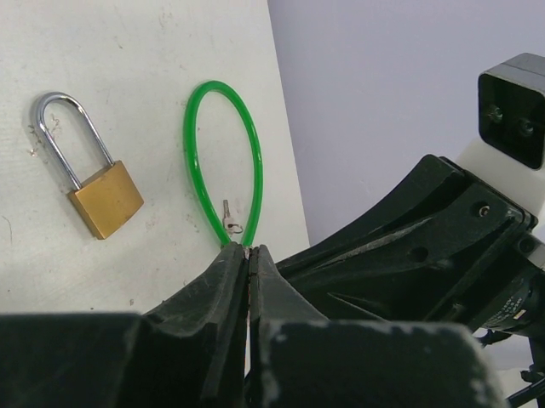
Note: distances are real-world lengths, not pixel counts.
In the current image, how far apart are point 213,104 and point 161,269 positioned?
0.757 feet

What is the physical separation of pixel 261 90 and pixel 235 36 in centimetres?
9.7

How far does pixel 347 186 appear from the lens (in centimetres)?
77.6

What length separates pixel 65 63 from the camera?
28.8 cm

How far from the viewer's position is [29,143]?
25.7 centimetres

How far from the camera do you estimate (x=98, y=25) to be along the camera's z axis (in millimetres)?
322

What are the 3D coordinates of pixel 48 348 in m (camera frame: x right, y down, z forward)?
(-0.020, 0.013, 0.031)

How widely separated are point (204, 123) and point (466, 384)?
45.8 centimetres

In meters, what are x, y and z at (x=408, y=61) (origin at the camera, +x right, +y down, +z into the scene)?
(0.248, -0.260, 0.680)

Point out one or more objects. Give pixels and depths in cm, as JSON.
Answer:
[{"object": "brass padlock", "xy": [105, 200], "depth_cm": 29.4}]

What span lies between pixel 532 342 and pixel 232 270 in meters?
0.247

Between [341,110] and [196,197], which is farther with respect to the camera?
[341,110]

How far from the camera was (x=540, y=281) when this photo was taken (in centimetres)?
20.8

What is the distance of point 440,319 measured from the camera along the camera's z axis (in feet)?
0.582

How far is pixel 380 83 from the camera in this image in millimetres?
707

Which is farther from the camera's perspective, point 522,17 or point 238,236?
point 522,17

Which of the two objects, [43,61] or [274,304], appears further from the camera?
[43,61]

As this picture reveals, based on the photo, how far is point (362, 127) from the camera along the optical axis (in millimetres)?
737
